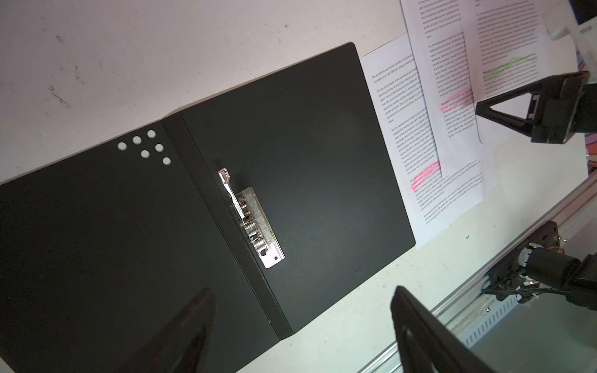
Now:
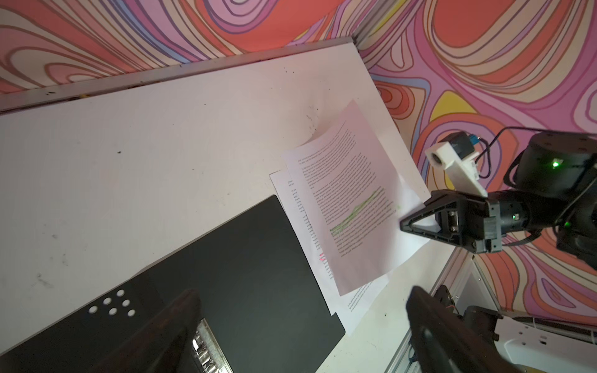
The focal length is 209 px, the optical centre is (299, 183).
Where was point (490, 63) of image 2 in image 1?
out of view
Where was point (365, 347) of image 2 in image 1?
[434, 264]
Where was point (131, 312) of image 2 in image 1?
[166, 160]
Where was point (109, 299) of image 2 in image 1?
[139, 139]
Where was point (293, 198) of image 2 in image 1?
[379, 54]
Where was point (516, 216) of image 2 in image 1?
out of view
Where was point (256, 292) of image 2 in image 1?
[315, 173]
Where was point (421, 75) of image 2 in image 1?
out of view
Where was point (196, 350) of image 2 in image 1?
[242, 219]
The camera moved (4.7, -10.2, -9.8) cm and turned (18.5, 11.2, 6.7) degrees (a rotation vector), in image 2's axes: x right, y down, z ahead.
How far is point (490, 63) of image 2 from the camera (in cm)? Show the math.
Match in image 1: out of view, so can't triangulate
Estimated depth ~ 49.8 cm
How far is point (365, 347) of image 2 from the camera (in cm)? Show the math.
Match in image 1: (434, 264)
Lens distortion: small, but non-square pixels can throw off triangulation
Estimated depth ~ 44.8 cm
